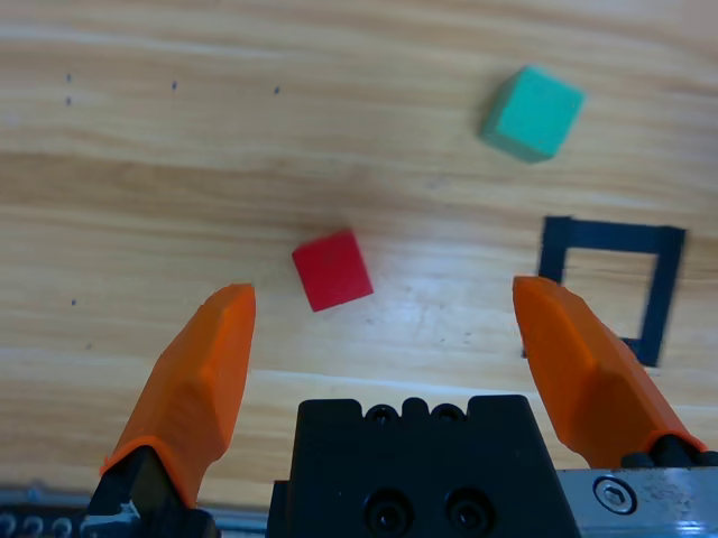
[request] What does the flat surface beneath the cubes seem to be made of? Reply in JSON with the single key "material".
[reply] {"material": "wood"}
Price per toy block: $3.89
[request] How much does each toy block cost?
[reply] $3.89
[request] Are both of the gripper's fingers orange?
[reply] Yes, both are orange
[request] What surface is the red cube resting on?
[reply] A wooden tabletop
[request] Next: depth of the spot at (368, 110) minus depth of the spot at (177, 360). Answer in a sentence.
[reply] Taking the spot at (177, 360) as the reference, the spot at (368, 110) is farther away by 193 mm.
